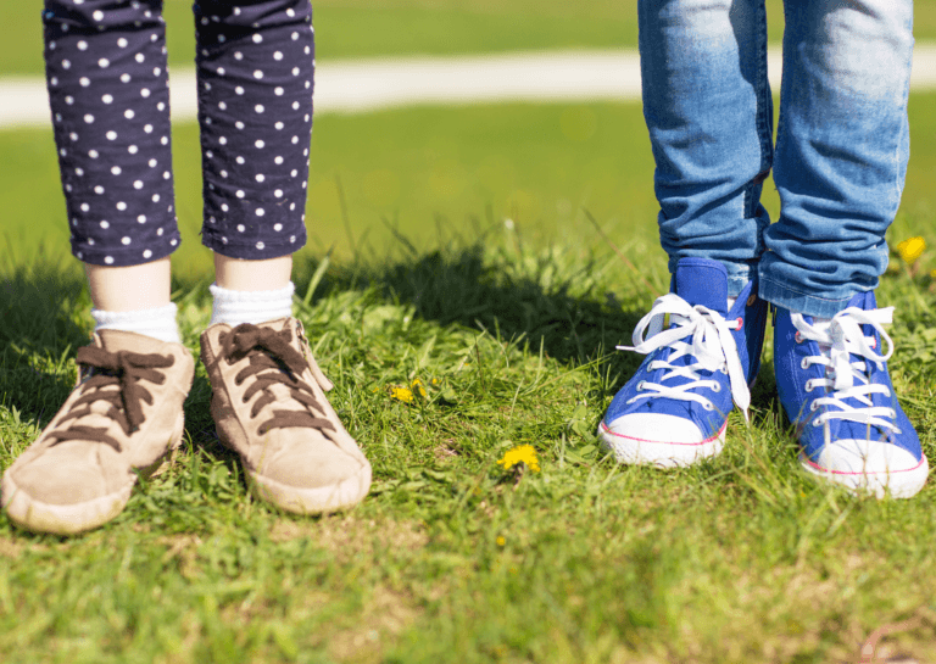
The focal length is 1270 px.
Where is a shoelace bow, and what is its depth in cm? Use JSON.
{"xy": [701, 349], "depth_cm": 83.6}
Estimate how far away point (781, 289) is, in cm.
83.5
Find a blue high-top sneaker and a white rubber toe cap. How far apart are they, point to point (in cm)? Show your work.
Blue high-top sneaker: pixel (686, 370), depth ≈ 83.5 cm
White rubber toe cap: pixel (870, 468), depth ≈ 76.6 cm
Difference across the image ≈ 11.4 cm
Depth difference = 83.5 - 76.6 = 6.9 cm
Total distance = √(difference across the image² + depth difference²) = √(11.4² + 6.9²) = 13.3 cm
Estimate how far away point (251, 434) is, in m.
0.77
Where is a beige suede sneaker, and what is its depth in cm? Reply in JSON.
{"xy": [282, 418], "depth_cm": 77.4}
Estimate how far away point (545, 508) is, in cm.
76.5
